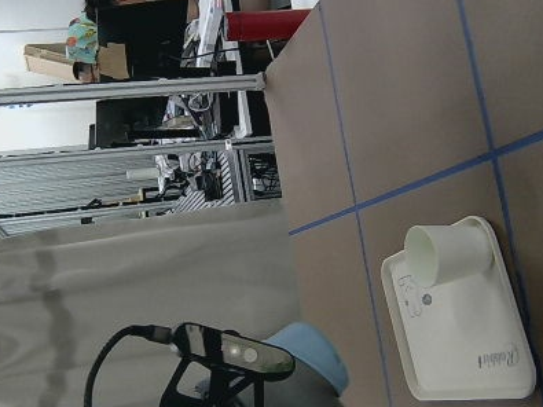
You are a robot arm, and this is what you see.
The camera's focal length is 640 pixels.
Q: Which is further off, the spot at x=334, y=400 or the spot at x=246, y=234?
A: It would be the spot at x=246, y=234.
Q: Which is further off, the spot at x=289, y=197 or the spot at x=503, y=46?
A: It would be the spot at x=289, y=197.
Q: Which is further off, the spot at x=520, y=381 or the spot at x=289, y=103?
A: It would be the spot at x=289, y=103.
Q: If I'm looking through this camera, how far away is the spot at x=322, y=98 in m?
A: Roughly 1.25 metres from the viewpoint.
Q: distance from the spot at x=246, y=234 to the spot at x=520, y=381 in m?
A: Around 1.38 metres, point to point.
